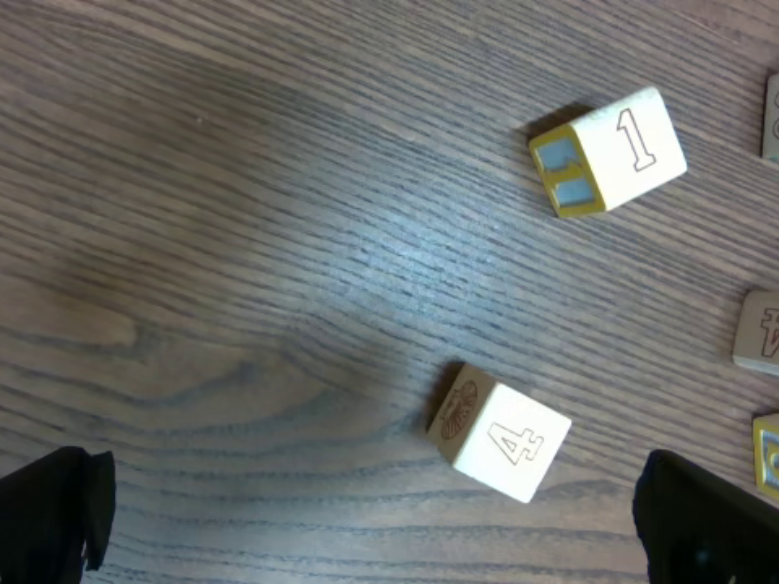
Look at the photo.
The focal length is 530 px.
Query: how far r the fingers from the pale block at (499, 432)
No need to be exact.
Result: approx. 82 millimeters
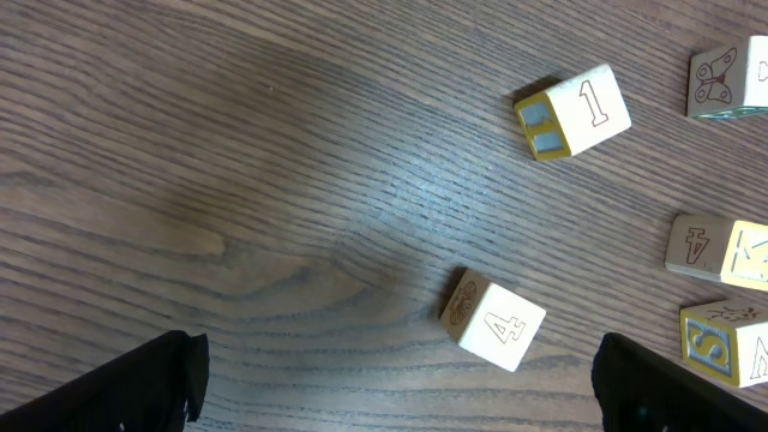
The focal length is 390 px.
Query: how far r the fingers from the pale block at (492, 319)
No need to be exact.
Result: approx. 82 millimeters
